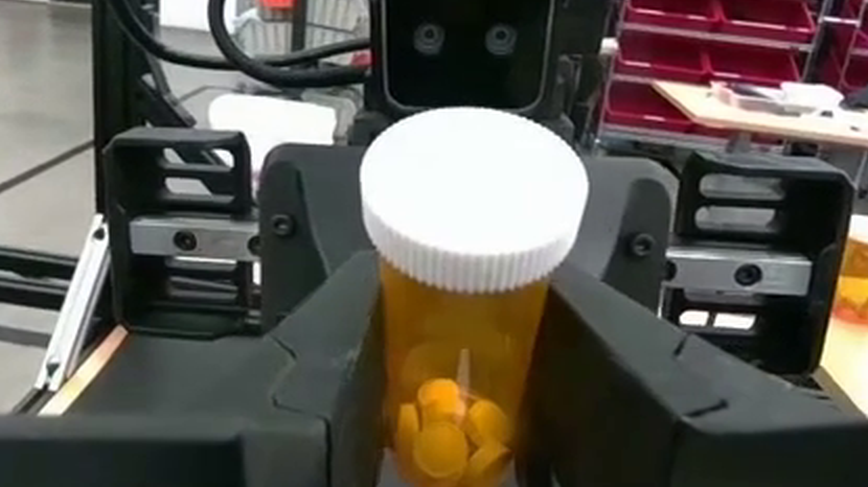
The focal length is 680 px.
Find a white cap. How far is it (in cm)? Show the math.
Pixel: (475, 184)
Edges: (362, 200), (586, 200)
Apparent span = 586 − 362 = 224 px
Physical span ≈ 2.6 cm
Distance from the camera = focal length × physical span / apparent span = 680 × 2.6 / 224 = 7.9 cm
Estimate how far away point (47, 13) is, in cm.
501.4
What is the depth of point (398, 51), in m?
0.179
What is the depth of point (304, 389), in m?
0.062
